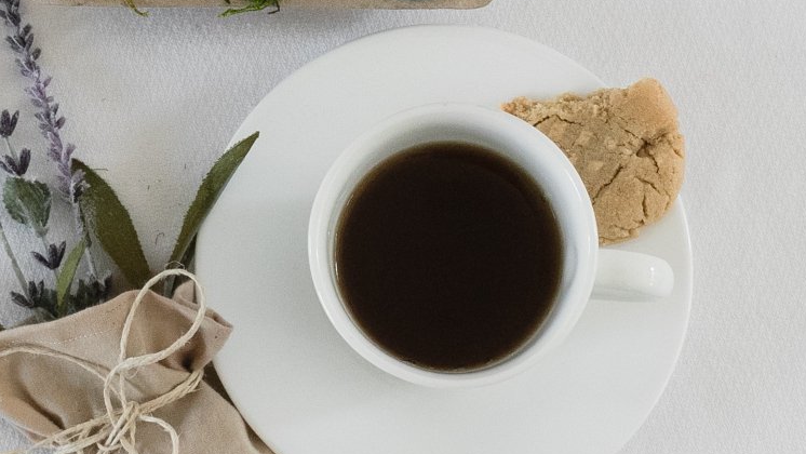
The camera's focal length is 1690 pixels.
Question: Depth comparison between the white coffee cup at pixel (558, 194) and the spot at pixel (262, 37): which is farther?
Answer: the spot at pixel (262, 37)

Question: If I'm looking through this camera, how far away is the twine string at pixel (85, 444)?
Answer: Depth: 52.4 cm.

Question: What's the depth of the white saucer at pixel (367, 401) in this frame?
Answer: Close to 52.1 cm.

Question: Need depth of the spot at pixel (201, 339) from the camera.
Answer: Somewhere near 51.9 cm.

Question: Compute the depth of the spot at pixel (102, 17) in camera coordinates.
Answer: The depth is 57.2 cm.

